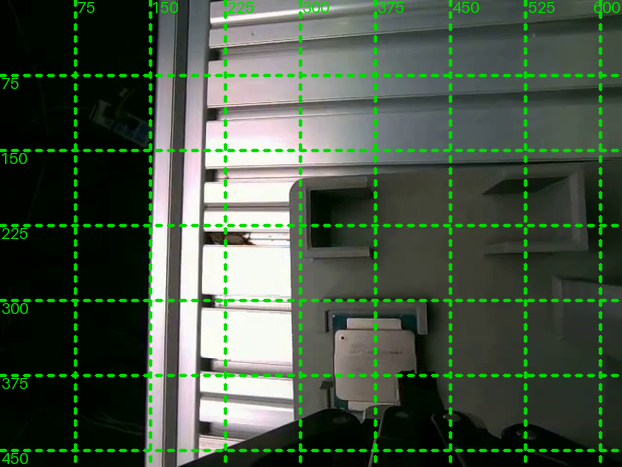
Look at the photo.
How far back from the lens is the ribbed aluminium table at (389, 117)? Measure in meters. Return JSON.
{"value_m": 0.220}
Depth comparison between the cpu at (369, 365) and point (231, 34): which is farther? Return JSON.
{"value": "point (231, 34)"}
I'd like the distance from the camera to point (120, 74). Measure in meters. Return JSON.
{"value_m": 1.217}
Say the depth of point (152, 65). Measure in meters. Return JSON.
{"value_m": 1.192}
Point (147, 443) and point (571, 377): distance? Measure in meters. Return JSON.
{"value_m": 0.239}
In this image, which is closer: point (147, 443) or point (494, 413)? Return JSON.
{"value": "point (494, 413)"}
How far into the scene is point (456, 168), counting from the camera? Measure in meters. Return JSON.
{"value_m": 0.211}
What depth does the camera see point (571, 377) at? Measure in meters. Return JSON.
{"value_m": 0.185}
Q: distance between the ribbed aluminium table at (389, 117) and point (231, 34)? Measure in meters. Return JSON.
{"value_m": 0.114}
